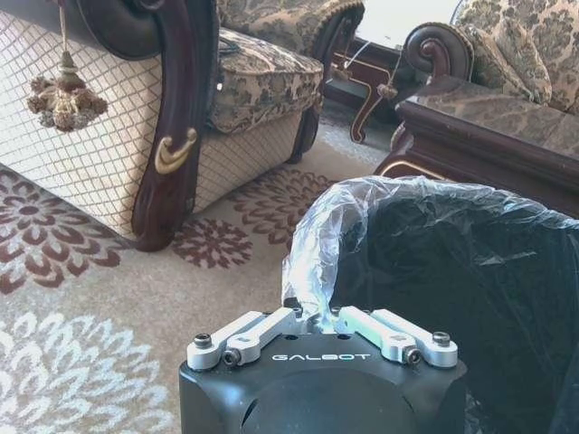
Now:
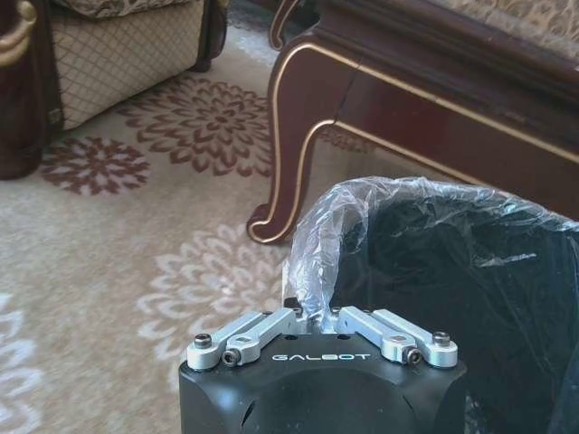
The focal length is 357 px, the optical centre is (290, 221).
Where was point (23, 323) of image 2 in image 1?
[159, 371]
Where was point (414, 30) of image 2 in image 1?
[495, 156]
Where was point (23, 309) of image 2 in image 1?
[159, 360]
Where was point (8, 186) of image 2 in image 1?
[150, 257]
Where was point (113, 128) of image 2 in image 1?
[224, 212]
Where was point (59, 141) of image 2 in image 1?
[185, 222]
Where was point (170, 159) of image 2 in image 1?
[269, 240]
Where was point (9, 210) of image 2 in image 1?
[150, 276]
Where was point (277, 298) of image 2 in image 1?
hidden
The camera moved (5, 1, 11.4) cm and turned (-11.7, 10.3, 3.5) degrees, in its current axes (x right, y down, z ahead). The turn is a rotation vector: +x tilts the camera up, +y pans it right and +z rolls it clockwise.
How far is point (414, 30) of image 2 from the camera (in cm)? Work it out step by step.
Same point in image 1: (495, 156)
Lens distortion: small
Without the rotation = (495, 156) rotated by (11.7, -10.3, -3.5) degrees = (420, 75)
Shift in y = 75 - 30 = 45 px
Pixels from centre = 75 - 221 = -146 px
Depth = (focal length × move down - pixels from centre × move ahead) / shift = (357 × 1 - (-146) × 11.4) / 45 = (357 - (-1664.4)) / 45 = 2021.4 / 45 = 44.9 cm
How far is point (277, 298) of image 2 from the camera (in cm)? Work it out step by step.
Same point in image 1: hidden, so can't triangulate
Depth by eye ≈ 67.1 cm
